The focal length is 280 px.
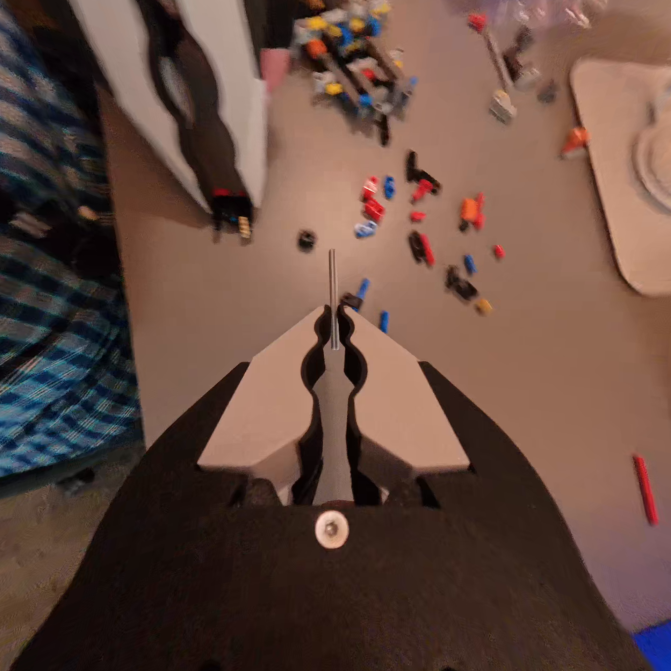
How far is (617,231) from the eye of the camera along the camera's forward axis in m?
0.243

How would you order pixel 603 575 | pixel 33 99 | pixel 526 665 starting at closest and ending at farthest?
1. pixel 526 665
2. pixel 33 99
3. pixel 603 575

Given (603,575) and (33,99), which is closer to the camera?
(33,99)

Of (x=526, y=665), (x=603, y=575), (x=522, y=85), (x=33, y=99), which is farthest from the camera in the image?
(x=522, y=85)

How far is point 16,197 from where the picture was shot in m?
0.144

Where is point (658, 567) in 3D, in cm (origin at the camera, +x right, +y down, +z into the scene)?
(23.8, 17.1, 20.7)

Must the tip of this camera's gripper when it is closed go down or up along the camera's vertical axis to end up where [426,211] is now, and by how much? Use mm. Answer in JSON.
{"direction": "up", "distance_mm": 81}

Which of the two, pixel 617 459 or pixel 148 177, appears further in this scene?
pixel 617 459

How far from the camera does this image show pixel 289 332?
10.9 cm

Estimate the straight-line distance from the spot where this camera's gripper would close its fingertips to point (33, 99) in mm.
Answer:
201

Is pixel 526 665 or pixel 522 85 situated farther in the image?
pixel 522 85

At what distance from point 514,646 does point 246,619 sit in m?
0.037

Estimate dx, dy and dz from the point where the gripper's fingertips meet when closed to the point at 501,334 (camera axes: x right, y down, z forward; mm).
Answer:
(126, 14, 62)

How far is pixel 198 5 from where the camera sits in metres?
0.121

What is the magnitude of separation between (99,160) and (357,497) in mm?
290

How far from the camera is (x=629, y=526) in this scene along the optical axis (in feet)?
0.683

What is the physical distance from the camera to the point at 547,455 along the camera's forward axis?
20.6cm

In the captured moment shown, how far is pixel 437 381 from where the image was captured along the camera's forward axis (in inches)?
3.43

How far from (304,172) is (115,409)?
274 millimetres

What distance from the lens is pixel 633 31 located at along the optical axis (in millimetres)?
289

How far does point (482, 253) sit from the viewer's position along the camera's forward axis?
8.72 inches

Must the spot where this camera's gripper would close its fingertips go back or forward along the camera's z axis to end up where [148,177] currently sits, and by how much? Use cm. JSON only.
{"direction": "forward", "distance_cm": 3.4}

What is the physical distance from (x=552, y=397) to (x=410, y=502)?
0.216 meters

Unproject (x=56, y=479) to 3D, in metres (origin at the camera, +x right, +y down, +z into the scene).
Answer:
(-0.357, 0.185, 0.361)

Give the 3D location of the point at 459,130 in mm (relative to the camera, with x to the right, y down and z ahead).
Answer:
(103, -171, 235)

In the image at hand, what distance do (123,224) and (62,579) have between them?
110.8 cm

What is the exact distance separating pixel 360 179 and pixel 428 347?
5.35 inches
